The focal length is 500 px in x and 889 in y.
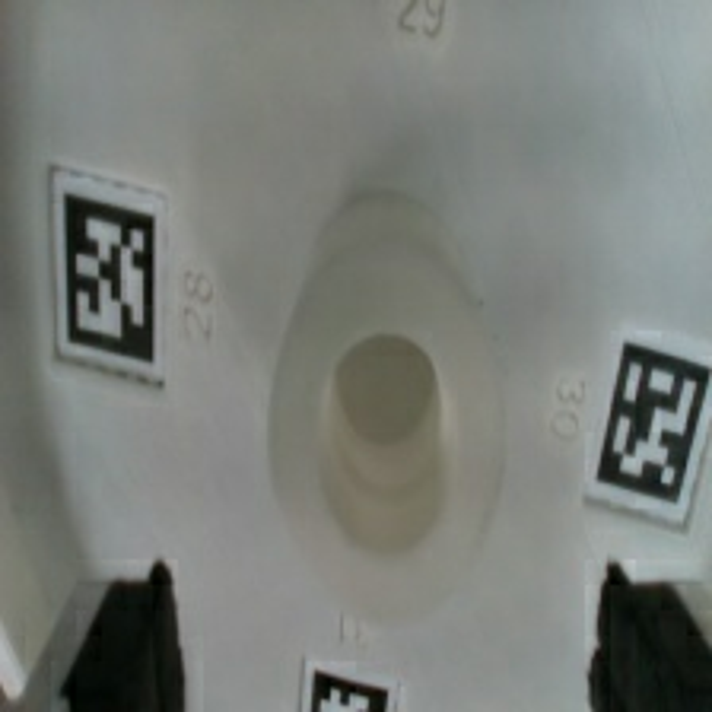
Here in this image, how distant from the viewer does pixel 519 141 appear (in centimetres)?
10.7

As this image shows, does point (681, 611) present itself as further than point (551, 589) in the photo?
No

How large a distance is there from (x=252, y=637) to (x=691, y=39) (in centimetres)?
12.7

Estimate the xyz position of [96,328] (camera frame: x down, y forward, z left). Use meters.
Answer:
(-0.003, 0.118, 0.062)

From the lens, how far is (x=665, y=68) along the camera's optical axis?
102 millimetres

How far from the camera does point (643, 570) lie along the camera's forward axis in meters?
0.124

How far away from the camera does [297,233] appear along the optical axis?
0.368ft

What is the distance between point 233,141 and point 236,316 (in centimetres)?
2.2

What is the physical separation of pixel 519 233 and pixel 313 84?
0.159 feet

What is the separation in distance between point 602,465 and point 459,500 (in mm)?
47

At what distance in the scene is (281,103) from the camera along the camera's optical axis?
10.7 cm

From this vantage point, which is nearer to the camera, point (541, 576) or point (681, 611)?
point (681, 611)

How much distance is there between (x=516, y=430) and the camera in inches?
4.71

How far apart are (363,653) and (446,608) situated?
23mm

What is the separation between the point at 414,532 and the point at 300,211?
0.046 m

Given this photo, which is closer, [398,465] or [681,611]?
[681,611]

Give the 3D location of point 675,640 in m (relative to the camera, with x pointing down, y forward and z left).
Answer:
(0.023, 0.069, -0.043)

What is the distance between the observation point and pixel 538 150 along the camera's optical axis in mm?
107

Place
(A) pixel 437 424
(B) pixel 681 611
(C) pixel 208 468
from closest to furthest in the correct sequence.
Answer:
1. (B) pixel 681 611
2. (A) pixel 437 424
3. (C) pixel 208 468

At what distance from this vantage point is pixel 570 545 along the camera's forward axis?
12.5 cm

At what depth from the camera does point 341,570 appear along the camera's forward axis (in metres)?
0.097

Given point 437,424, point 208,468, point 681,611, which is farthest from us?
point 208,468

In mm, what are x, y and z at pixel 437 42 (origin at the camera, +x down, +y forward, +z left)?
(-36, 104, -16)
